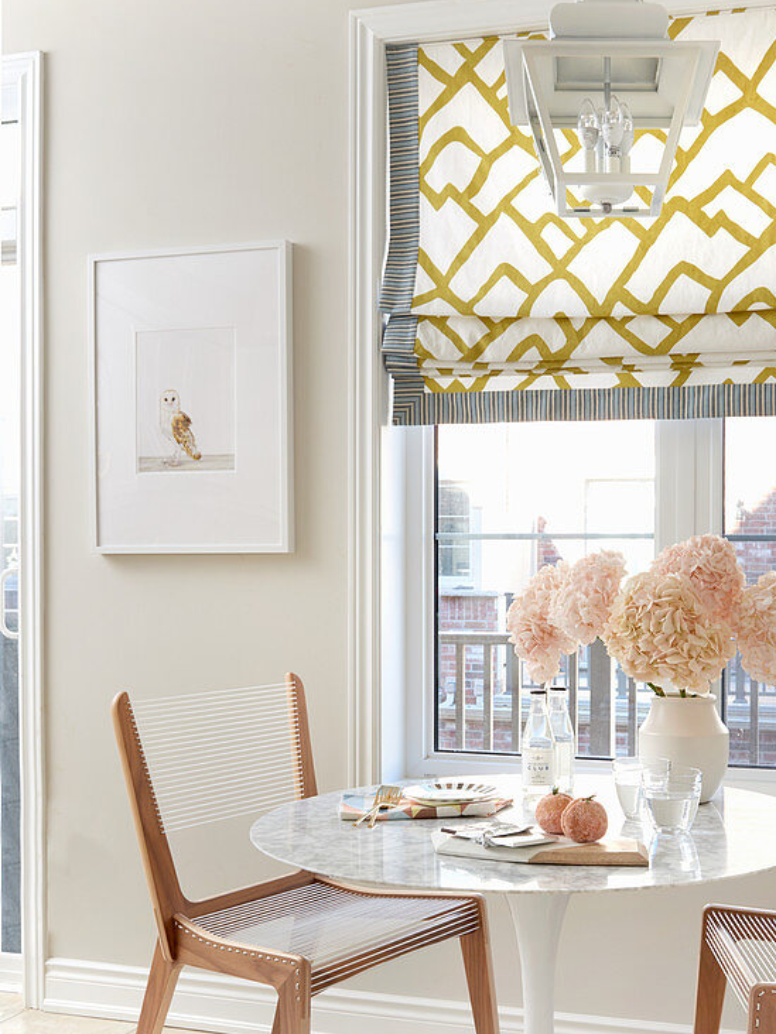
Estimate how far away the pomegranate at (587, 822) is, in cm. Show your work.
Edge pixels: (585, 796), (585, 843)
True span ~ 7.0 cm
Span in the image = 843 - 796 = 47 px
Focal length ~ 1190 px
Distance = focal length * true span / span in the image = 1190 * 7.0 / 47 = 177.2 cm
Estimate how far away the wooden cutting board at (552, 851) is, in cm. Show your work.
Edge pixels: (433, 845), (648, 854)
True span ~ 31.3 cm
Span in the image = sqrt((648 - 433)**2 + (854 - 845)**2) = 215 px
Distance = focal length * true span / span in the image = 1190 * 31.3 / 215 = 173.2 cm
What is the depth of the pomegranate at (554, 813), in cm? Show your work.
Edge pixels: (558, 788), (547, 833)
True span ~ 7.2 cm
Span in the image = sqrt((558 - 547)**2 + (833 - 788)**2) = 46 px
Distance = focal length * true span / span in the image = 1190 * 7.2 / 46 = 186.3 cm
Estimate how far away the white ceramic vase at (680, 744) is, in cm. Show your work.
Edge pixels: (703, 694), (703, 803)
True span ~ 19.7 cm
Span in the image = 803 - 694 = 109 px
Distance = focal length * true span / span in the image = 1190 * 19.7 / 109 = 215.1 cm
